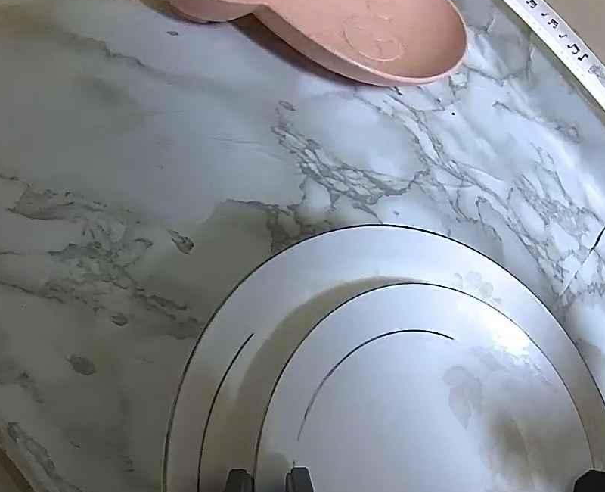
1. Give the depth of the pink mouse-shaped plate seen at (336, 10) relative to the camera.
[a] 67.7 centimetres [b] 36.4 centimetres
[b] 36.4 centimetres
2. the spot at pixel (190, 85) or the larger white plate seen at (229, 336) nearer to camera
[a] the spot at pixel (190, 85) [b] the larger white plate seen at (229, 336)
[b] the larger white plate seen at (229, 336)
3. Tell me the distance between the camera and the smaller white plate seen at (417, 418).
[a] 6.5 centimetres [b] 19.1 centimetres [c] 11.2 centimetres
[b] 19.1 centimetres
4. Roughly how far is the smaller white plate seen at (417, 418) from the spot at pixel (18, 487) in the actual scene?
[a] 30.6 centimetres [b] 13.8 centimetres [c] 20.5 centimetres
[b] 13.8 centimetres
